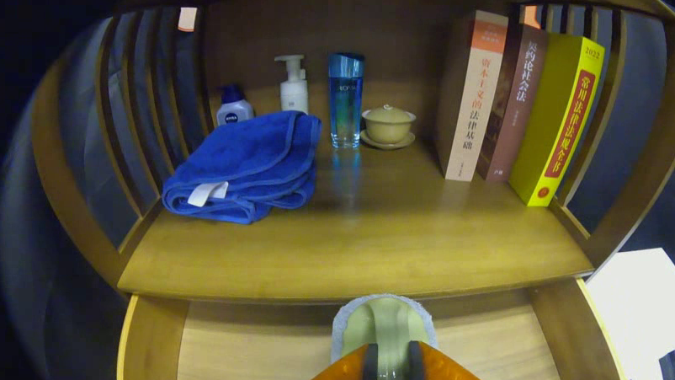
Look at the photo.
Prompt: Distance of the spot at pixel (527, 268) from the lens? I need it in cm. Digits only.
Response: 21.0

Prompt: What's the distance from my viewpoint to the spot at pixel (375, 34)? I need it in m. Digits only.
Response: 0.382

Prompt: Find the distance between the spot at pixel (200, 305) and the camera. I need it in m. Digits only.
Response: 0.326

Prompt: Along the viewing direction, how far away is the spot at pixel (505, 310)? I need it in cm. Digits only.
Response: 28.3

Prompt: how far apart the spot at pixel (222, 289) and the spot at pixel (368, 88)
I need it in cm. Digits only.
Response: 40.2

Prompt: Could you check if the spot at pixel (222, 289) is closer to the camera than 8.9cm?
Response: nope

